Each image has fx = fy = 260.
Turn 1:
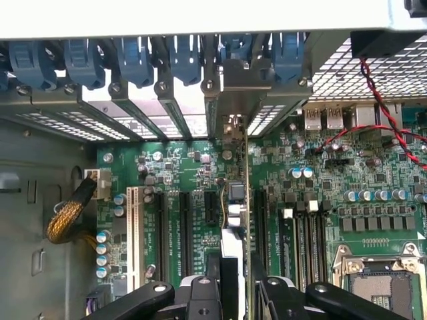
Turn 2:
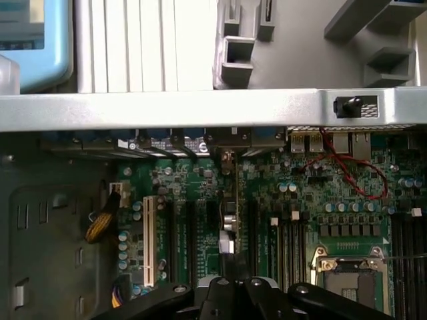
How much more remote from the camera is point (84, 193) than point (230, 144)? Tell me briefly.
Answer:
I'd say 6.0 cm.
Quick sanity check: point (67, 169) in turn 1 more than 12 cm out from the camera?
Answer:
yes
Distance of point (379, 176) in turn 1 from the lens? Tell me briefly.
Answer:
Point (379, 176) in turn 1 sits about 22.0 cm away.
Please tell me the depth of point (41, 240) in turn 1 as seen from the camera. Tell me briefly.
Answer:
Roughly 15.9 cm from the viewpoint.
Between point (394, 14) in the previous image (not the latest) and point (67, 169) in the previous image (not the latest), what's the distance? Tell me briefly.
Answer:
I'd say 20.2 cm.
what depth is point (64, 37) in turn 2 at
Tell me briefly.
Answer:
Point (64, 37) in turn 2 sits about 25.8 cm away.
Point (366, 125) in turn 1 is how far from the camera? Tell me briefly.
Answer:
18.7 cm, roughly.
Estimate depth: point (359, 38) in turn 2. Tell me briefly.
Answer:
The depth is 28.1 cm.
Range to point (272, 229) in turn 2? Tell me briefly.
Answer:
26.2 cm from the camera.
